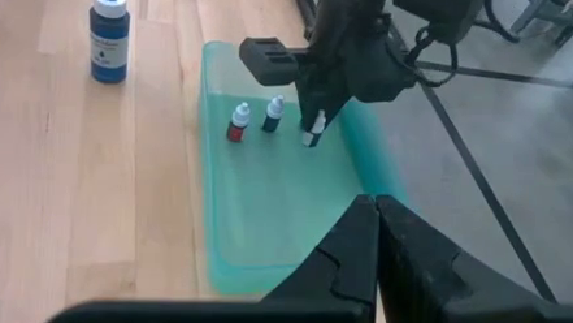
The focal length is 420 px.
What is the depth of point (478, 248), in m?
1.728
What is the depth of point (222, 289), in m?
0.349
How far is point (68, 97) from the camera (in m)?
0.411
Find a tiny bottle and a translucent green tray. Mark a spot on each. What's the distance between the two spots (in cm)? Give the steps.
Tiny bottle: pixel (241, 117), depth ≈ 43.2 cm
Translucent green tray: pixel (283, 186), depth ≈ 44.1 cm
Difference in the image plane ≈ 8.3 cm
Depth difference = 44.1 - 43.2 = 0.9 cm
Straight-line distance = √(difference in the image plane² + depth difference²) = √(8.3² + 0.9²) = 8.3 cm
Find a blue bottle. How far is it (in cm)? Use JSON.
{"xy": [108, 12], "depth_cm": 38.3}
